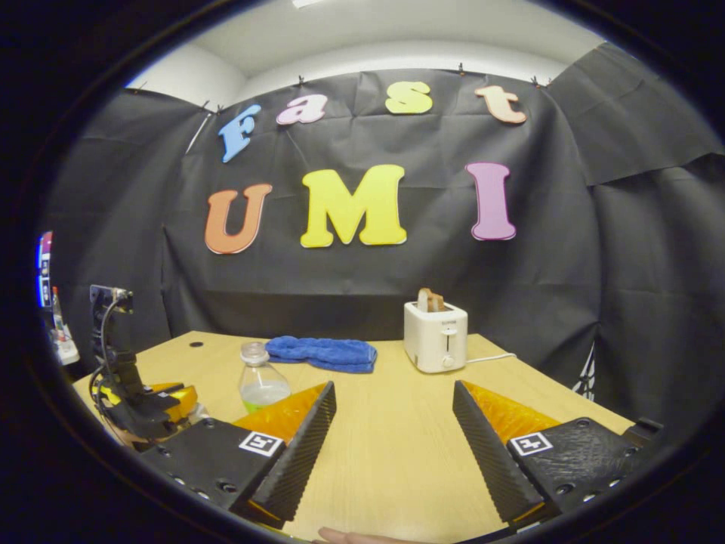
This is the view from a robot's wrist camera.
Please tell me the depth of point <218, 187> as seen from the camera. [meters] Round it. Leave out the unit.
0.95
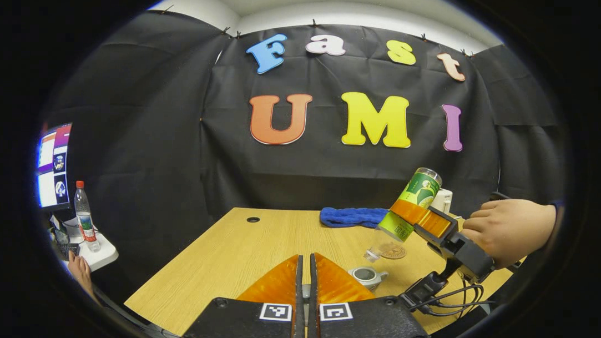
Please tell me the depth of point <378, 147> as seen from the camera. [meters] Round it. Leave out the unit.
0.76
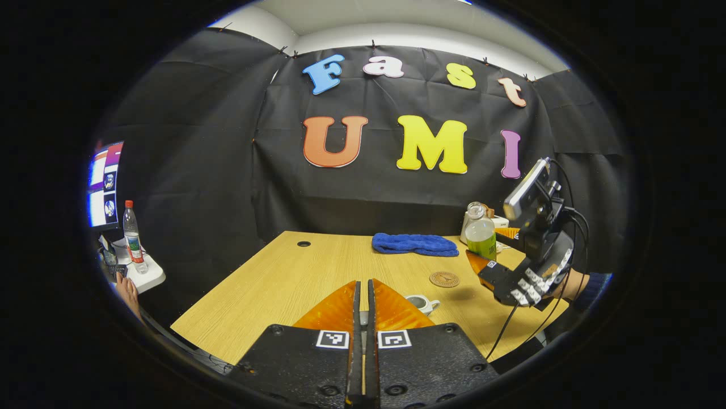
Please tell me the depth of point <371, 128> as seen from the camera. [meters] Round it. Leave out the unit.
0.77
